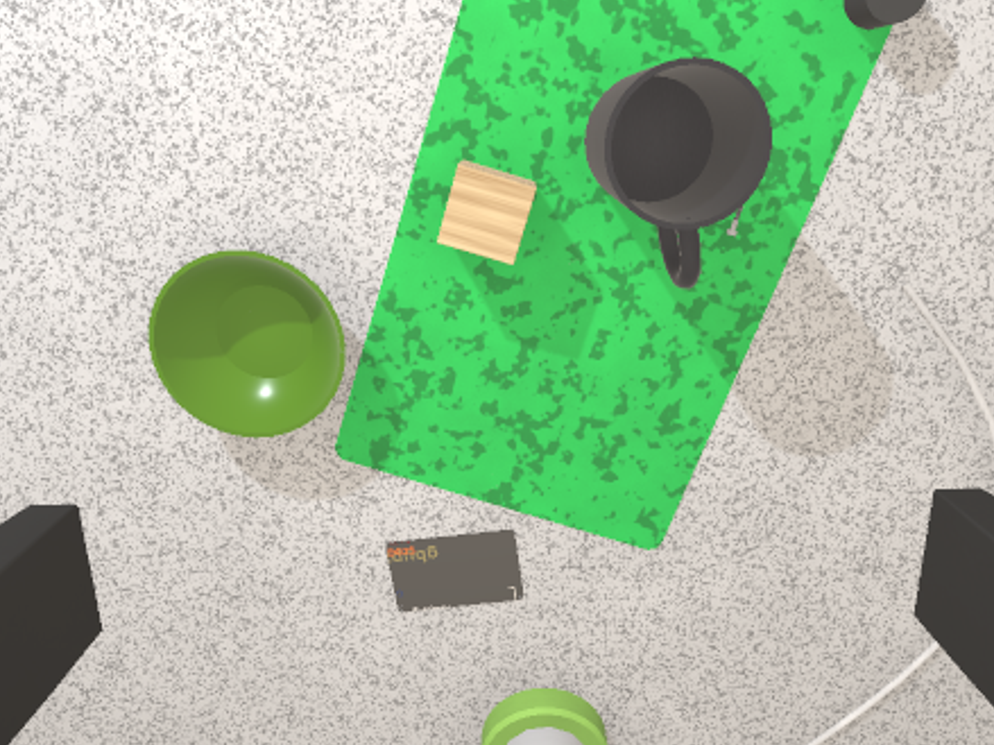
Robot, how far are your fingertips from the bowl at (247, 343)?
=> 37.2 cm
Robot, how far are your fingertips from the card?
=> 40.8 cm
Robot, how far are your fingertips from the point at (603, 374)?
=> 35.0 cm
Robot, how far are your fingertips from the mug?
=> 34.4 cm
